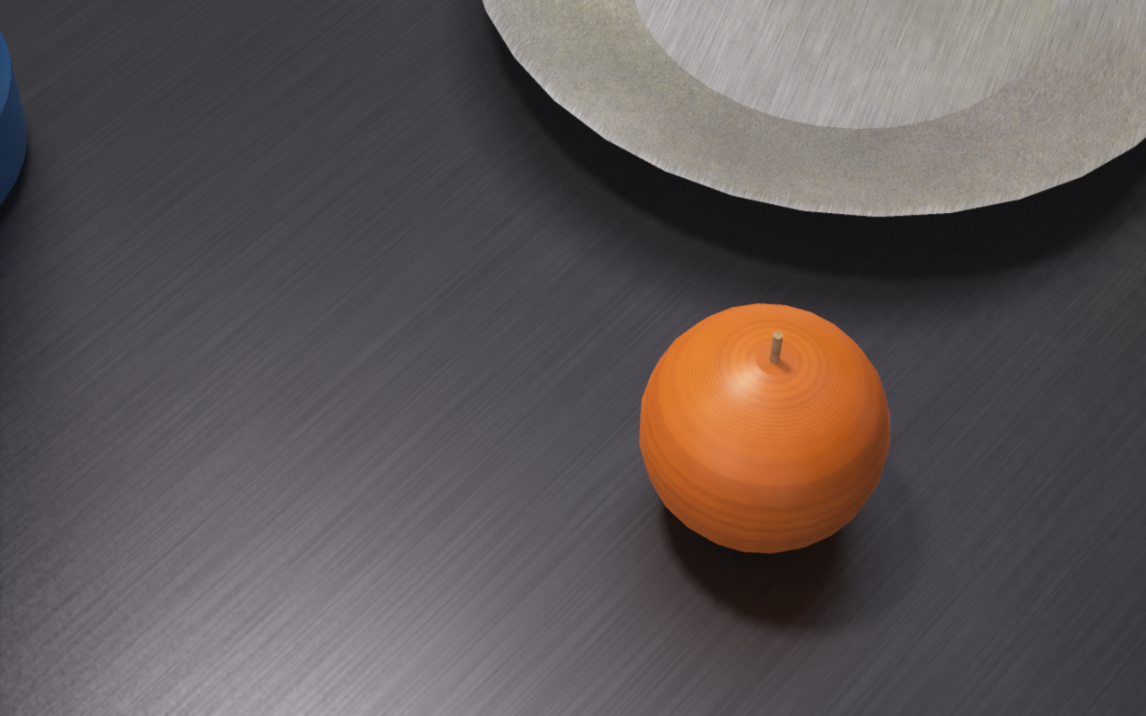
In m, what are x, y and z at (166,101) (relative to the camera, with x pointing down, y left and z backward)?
(-0.077, 0.122, -0.708)

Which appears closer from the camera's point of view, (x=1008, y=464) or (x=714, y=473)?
(x=714, y=473)

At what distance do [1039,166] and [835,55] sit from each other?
0.080 meters

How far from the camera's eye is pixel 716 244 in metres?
0.679

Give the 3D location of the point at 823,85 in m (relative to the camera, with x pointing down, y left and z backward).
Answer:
(-0.082, -0.075, -0.711)

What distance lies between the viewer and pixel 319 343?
0.655 meters

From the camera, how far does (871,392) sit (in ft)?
1.930

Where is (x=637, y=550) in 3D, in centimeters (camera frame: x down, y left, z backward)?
(5.0, -1.7, -61.7)

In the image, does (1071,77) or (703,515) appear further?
(1071,77)

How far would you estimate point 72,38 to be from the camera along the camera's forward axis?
72.3 cm

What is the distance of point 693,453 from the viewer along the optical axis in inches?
22.83

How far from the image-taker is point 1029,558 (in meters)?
0.618

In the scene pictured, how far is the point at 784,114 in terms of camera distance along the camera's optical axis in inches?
27.72

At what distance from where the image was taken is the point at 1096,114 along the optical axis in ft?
2.263

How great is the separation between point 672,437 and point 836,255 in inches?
4.60

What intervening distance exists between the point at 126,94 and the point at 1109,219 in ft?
0.964

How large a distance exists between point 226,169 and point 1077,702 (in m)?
0.287

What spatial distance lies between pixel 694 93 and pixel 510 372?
0.113m

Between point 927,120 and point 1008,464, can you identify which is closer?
point 1008,464

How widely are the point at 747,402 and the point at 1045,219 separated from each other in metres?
0.155

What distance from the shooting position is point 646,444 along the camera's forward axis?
23.43 inches

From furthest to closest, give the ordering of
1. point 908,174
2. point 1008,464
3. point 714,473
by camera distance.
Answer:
point 908,174 > point 1008,464 > point 714,473

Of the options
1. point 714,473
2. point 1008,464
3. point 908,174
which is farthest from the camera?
point 908,174
